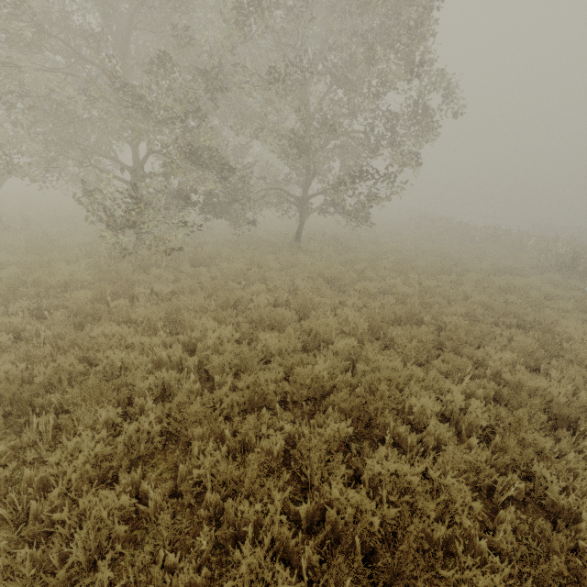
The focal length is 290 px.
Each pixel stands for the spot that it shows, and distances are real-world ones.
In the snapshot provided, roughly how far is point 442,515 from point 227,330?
4.13 metres

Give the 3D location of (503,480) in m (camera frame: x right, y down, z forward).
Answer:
(2.58, 2.30, 3.61)

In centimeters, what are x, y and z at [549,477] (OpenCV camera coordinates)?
(315, 226, 361)

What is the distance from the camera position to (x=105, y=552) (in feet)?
8.82

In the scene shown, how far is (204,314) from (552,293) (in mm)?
12610

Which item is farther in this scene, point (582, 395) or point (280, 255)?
point (280, 255)

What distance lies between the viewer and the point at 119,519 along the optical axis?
9.79 feet

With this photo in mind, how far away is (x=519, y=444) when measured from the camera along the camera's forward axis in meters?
4.17

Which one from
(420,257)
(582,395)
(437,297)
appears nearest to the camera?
(582,395)

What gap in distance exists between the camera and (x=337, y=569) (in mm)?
2490

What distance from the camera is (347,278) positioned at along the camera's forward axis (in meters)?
10.4

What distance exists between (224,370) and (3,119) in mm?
16081

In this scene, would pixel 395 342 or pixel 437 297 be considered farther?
pixel 437 297

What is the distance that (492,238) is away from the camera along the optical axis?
25359 millimetres

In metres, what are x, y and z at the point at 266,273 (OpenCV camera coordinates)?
(-0.91, -0.67, 9.90)

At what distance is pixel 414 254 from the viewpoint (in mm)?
16406

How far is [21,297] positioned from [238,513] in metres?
6.97

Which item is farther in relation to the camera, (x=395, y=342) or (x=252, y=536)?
(x=395, y=342)

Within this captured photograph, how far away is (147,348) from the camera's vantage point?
213 inches

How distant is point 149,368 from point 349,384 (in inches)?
133

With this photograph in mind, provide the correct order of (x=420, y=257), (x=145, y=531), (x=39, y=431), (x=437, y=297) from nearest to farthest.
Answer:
(x=145, y=531) → (x=39, y=431) → (x=437, y=297) → (x=420, y=257)

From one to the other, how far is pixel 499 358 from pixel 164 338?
22.7 feet

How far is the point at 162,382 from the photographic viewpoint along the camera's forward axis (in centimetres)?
502
